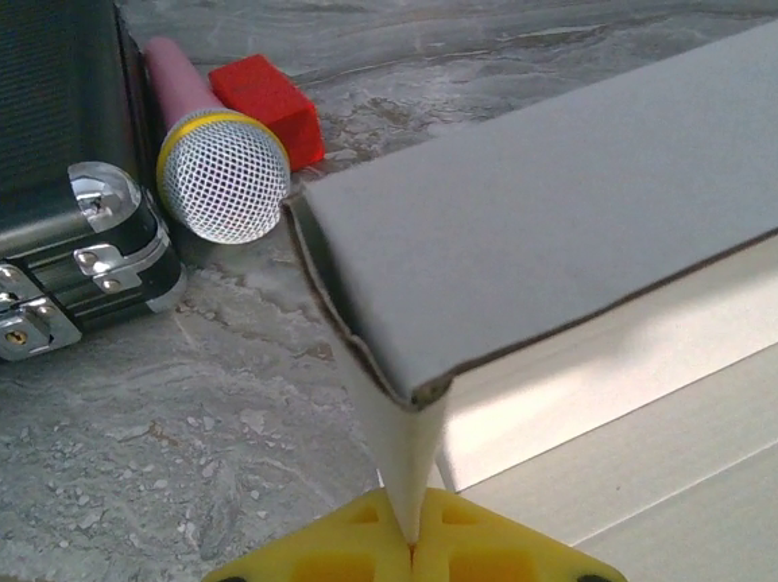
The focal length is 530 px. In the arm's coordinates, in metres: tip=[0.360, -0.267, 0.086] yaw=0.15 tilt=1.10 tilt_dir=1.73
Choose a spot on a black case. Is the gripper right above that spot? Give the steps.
Black case: at (69, 255)
Where the gripper would land: (409, 523)
Error right in the picture ≈ -0.107 m
Error up in the picture ≈ 0.089 m
Picture right, in the arm's axes = (cos(yaw), sin(yaw)) = (cos(0.15), sin(0.15)) = (0.989, 0.149)
Picture up, in the arm's axes = (-sin(yaw), cos(yaw)) = (-0.149, 0.989)
Move = error right × picture right + error up × picture up = -0.107 × (0.989, 0.149) + 0.089 × (-0.149, 0.989) = (-0.119, 0.072) m
Goal = tip + move = (0.360, -0.267) + (-0.119, 0.072) = (0.241, -0.195) m
Distance to move = √((-0.119)² + 0.072²) = 0.139 m
Lined up (within 0.02 m)? 0.139 ≥ 0.02, so no
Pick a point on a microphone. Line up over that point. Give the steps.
Microphone: at (223, 169)
Where the gripper would land: (409, 523)
Error right in the picture ≈ -0.068 m
Error up in the picture ≈ 0.134 m
Picture right, in the arm's axes = (cos(yaw), sin(yaw)) = (cos(0.15), sin(0.15)) = (0.989, 0.149)
Picture up, in the arm's axes = (-sin(yaw), cos(yaw)) = (-0.149, 0.989)
Move = error right × picture right + error up × picture up = -0.068 × (0.989, 0.149) + 0.134 × (-0.149, 0.989) = (-0.087, 0.122) m
Goal = tip + move = (0.360, -0.267) + (-0.087, 0.122) = (0.273, -0.145) m
Distance to move = √((-0.087)² + 0.122²) = 0.150 m
Lined up already (within 0.02 m)? 0.150 ≥ 0.02, so no
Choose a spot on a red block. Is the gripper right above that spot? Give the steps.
Red block: at (250, 86)
Where the gripper would land: (409, 523)
Error right in the picture ≈ -0.075 m
Error up in the picture ≈ 0.212 m
Picture right, in the arm's axes = (cos(yaw), sin(yaw)) = (cos(0.15), sin(0.15)) = (0.989, 0.149)
Picture up, in the arm's axes = (-sin(yaw), cos(yaw)) = (-0.149, 0.989)
Move = error right × picture right + error up × picture up = -0.075 × (0.989, 0.149) + 0.212 × (-0.149, 0.989) = (-0.106, 0.198) m
Goal = tip + move = (0.360, -0.267) + (-0.106, 0.198) = (0.254, -0.069) m
Distance to move = √((-0.106)² + 0.198²) = 0.225 m
Lined up (within 0.02 m)? 0.225 ≥ 0.02, so no
